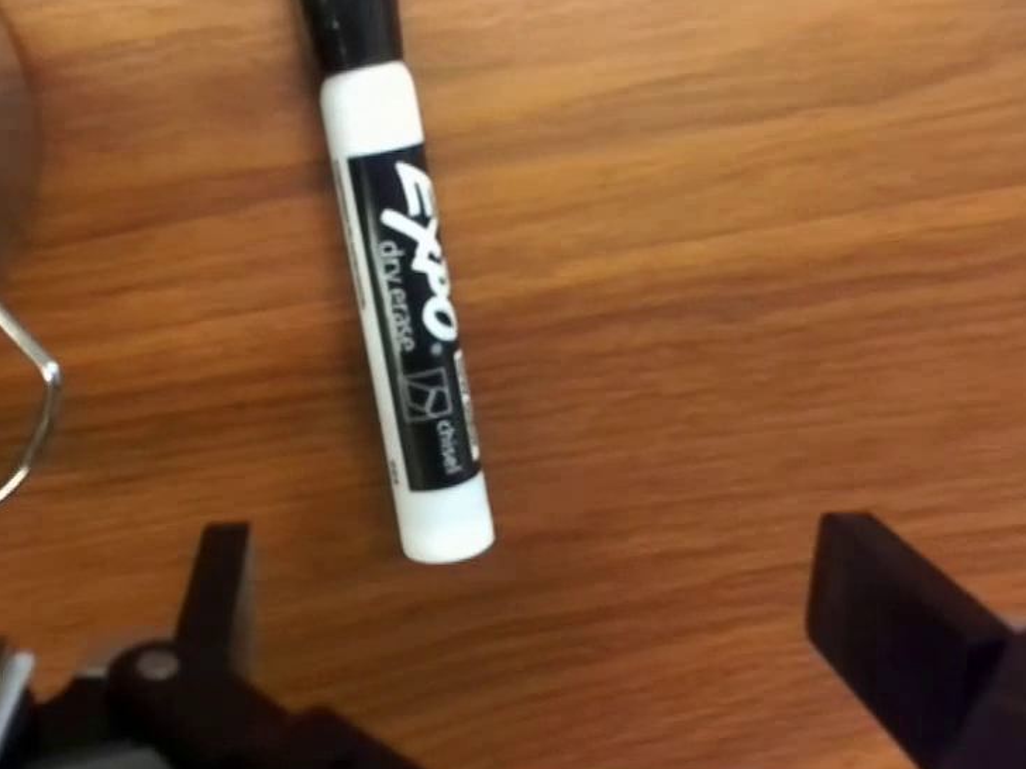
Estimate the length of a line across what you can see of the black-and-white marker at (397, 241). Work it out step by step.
Real size ≈ 1.7 cm
Edge pixels: (348, 250), (440, 234)
Apparent size = √((440 - 348)² + (250 - 234)²) = 93 px
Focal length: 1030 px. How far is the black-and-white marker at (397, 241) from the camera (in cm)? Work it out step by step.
Distance = focal length × real size / apparent size = 1030 × 1.7 / 93 = 18.8 cm
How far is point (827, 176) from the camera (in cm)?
20.8
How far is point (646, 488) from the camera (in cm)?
22.3
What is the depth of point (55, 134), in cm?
19.6
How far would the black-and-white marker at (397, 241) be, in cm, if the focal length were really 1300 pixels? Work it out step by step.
Distance = focal length × real size / apparent size = 1300 × 1.7 / 93 = 23.8 cm
